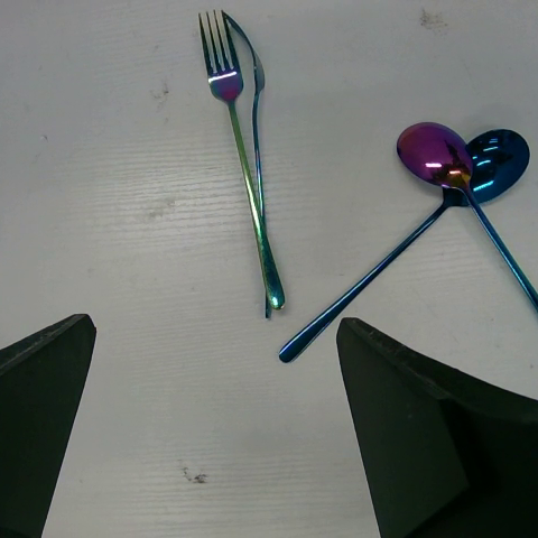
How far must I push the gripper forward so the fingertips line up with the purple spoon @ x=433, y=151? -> 16.0 centimeters
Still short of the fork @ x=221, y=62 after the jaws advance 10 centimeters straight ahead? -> yes
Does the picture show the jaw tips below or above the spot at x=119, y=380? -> above
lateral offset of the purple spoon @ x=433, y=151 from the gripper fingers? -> right 13.6 centimeters
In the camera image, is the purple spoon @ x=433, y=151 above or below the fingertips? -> above
